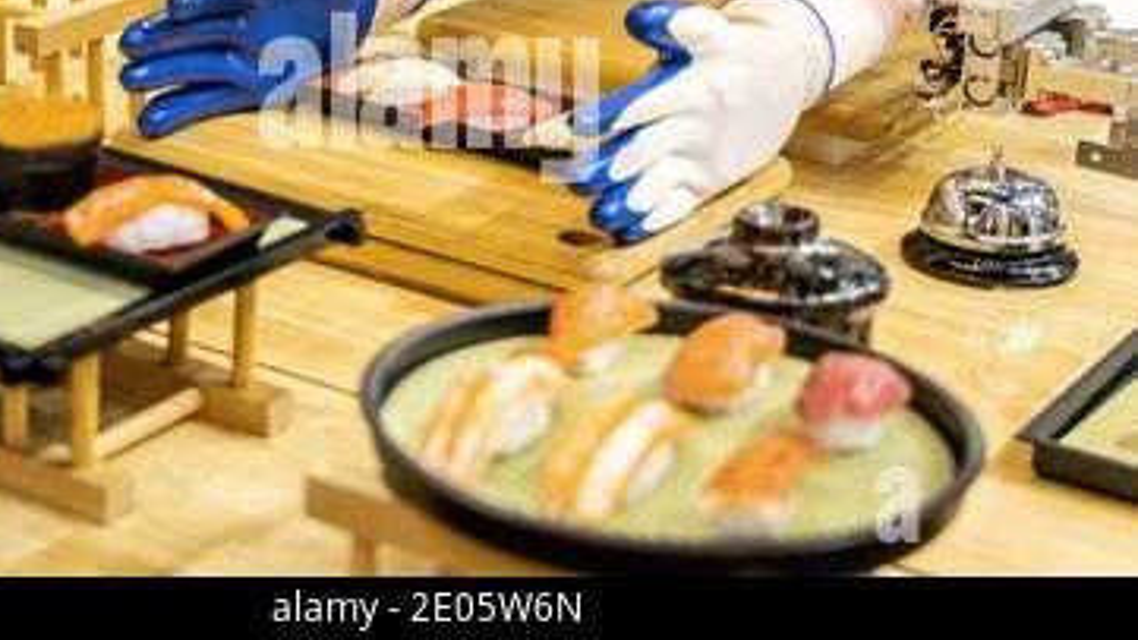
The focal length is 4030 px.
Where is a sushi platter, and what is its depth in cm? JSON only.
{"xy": [673, 439], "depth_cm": 193.6}
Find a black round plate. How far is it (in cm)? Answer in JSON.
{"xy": [654, 550], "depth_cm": 185.7}
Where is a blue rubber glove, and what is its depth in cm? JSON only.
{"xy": [250, 29], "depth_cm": 251.2}
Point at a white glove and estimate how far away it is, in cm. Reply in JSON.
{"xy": [729, 86], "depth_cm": 234.5}
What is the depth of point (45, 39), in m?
2.436
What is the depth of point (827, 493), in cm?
192.2
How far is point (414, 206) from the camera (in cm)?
238.8
